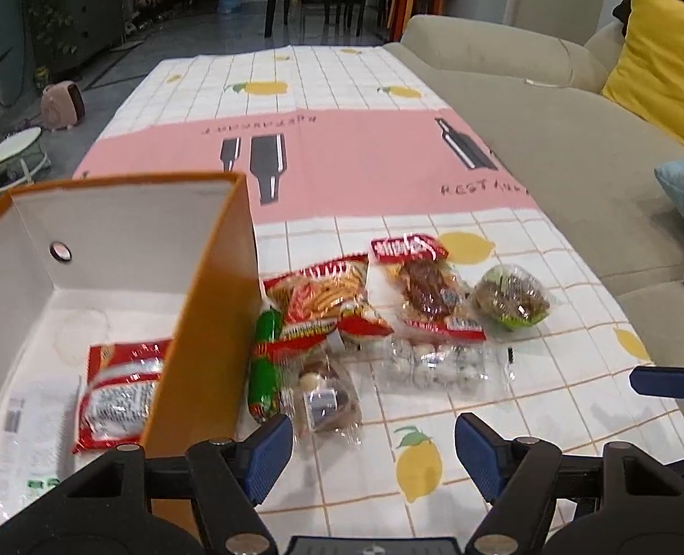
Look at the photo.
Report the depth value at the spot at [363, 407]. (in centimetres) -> Roughly 27.0 centimetres
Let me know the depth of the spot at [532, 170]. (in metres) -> Roughly 0.531 metres
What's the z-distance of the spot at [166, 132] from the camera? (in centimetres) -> Roughly 57.7 centimetres
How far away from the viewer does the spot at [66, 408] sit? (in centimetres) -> Roughly 24.1 centimetres
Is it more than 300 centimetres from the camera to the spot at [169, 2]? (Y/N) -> Y
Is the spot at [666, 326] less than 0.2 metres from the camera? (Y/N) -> N
